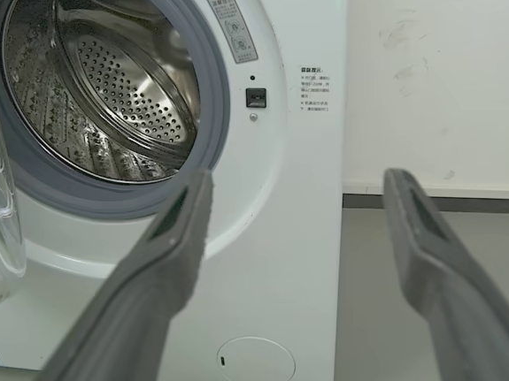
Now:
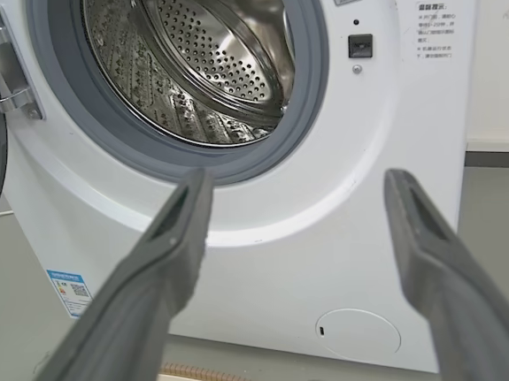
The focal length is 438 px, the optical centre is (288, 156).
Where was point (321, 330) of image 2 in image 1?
[222, 360]
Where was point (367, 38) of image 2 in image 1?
[262, 91]
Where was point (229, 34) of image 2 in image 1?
[147, 78]
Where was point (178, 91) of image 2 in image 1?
[93, 129]
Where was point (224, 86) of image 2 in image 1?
[140, 126]
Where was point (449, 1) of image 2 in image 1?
[324, 66]
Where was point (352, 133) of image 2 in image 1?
[250, 172]
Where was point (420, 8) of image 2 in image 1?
[302, 70]
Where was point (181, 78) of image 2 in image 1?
[97, 116]
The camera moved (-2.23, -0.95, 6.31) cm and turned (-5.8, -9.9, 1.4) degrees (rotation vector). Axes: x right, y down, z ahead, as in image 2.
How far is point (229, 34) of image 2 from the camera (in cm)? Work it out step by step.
In image 1: (147, 78)
Lens distortion: small
Without the rotation = (147, 78) rotated by (5.8, 9.9, -1.4) degrees = (222, 38)
Parallax in x = 222 − 229 = -7 px, too small to triangulate
Estimated depth ≈ 81.4 cm
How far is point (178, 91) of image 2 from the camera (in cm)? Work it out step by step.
In image 1: (93, 129)
Lens distortion: small
Without the rotation = (93, 129) rotated by (5.8, 9.9, -1.4) degrees = (175, 91)
Parallax in x = 175 − 178 = -3 px, too small to triangulate
Estimated depth ≈ 72.3 cm
